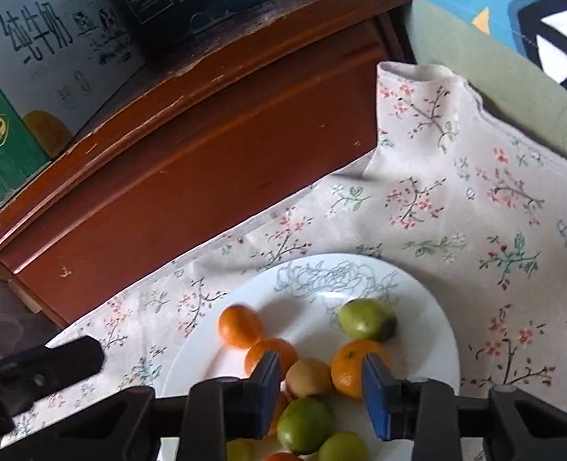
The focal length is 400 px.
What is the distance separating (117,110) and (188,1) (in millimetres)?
255

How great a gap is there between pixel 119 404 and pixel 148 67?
0.458 meters

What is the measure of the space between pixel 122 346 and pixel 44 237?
0.131 metres

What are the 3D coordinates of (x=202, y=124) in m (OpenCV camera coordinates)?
(-0.066, -0.086, 0.315)

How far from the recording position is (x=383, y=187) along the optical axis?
32.5cm

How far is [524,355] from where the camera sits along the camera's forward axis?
0.606 ft

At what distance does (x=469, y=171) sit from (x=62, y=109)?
1.146 feet

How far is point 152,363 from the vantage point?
1.055 ft

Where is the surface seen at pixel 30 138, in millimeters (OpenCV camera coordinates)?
(-208, -80, 280)

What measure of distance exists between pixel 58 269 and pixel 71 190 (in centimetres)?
9.9

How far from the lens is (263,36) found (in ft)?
0.885

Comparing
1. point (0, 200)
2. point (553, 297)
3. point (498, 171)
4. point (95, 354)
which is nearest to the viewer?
point (95, 354)

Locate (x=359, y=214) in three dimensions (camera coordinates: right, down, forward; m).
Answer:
(0.061, -0.013, 0.322)

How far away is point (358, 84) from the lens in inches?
12.45

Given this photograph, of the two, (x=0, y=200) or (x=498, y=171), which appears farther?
(x=0, y=200)

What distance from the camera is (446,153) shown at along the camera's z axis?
294 mm

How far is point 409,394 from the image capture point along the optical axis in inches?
3.62

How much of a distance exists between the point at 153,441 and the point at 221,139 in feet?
0.911

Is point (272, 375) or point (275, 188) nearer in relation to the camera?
point (272, 375)

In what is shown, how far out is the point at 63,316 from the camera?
0.410 metres

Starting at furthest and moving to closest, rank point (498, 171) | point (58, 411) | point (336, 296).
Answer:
point (58, 411), point (336, 296), point (498, 171)

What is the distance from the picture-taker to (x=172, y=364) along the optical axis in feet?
0.936

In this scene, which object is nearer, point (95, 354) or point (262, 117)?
point (95, 354)
